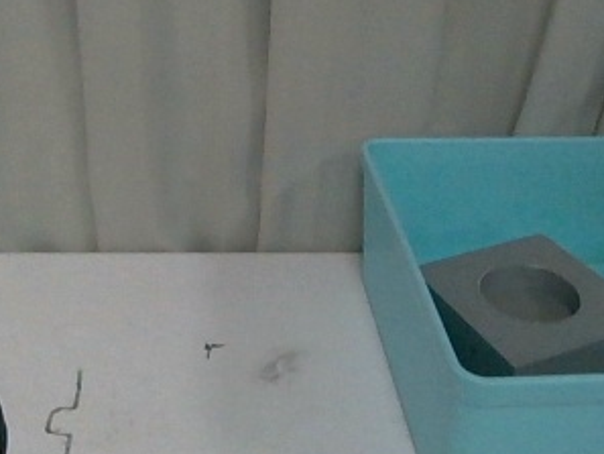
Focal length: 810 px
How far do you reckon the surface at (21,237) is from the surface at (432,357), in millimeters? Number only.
336
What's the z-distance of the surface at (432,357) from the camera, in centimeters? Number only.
38.9
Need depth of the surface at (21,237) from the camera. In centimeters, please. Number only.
58.5
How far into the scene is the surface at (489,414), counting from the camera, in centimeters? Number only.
35.5
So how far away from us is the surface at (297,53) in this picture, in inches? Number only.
19.9
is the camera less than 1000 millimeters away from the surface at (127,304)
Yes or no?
Yes.
